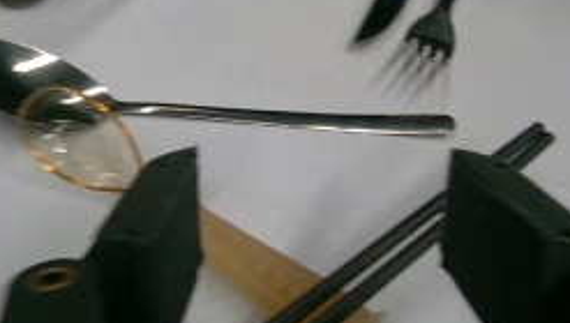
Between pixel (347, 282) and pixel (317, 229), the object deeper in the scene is pixel (317, 229).
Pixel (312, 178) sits 184 millimeters from the camera.
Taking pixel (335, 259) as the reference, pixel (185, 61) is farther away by 46 millimeters.
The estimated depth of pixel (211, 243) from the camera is 150 millimeters.
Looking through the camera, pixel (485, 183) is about 85 millimeters away.
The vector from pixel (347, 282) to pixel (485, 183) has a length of 69 millimeters.
